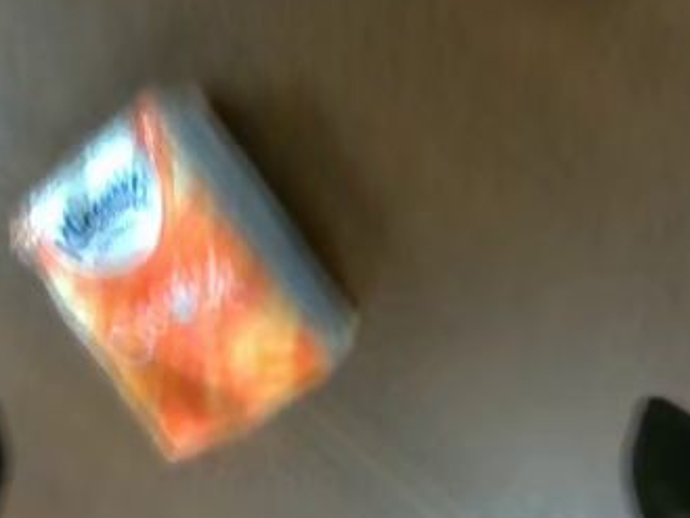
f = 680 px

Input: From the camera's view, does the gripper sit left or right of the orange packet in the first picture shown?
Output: Right
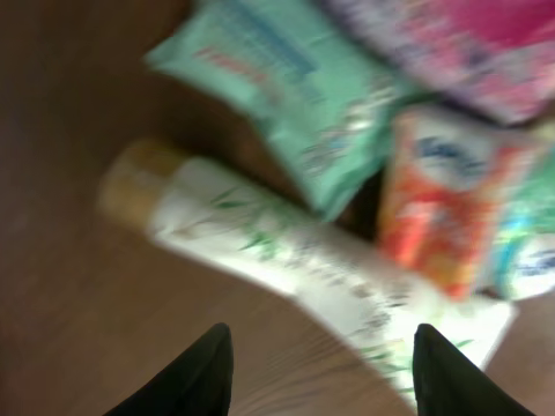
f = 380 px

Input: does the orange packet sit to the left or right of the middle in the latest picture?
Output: Right
